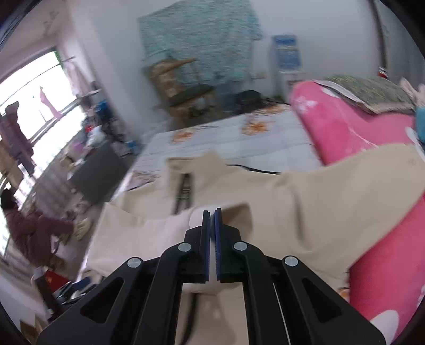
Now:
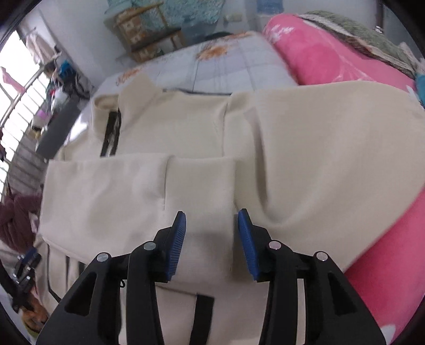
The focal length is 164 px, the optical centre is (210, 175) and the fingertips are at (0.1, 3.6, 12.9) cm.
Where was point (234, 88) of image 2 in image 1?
[277, 165]
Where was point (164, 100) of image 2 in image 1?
[229, 172]
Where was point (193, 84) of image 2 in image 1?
[248, 160]
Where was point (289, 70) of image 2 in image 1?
[314, 145]
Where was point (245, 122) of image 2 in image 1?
[289, 194]
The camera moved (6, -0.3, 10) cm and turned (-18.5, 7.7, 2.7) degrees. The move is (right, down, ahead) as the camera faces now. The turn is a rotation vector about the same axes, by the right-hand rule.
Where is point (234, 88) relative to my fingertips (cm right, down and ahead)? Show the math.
In image 1: (277, 165)
Lens distortion: too large to triangulate
Depth: about 21.4 cm
Right of the camera: about 3.5 cm
Down from the camera: about -12.7 cm
Offset = (right, down, depth) - fingertips = (3.5, -12.7, 21.4) - (0.1, 3.6, 12.9) = (3.4, -16.3, 8.5) cm
Would closing now pinch that exact spot? no
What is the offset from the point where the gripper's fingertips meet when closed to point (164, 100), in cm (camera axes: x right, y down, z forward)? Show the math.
In image 1: (229, 172)
Lens distortion: too large to triangulate
Depth: about 21.4 cm
Right of the camera: about -6.7 cm
Down from the camera: about -10.9 cm
Offset = (right, down, depth) - fingertips = (-6.7, -10.9, 21.4) - (0.1, 3.6, 12.9) = (-6.8, -14.5, 8.5) cm
Would closing now pinch that exact spot? no
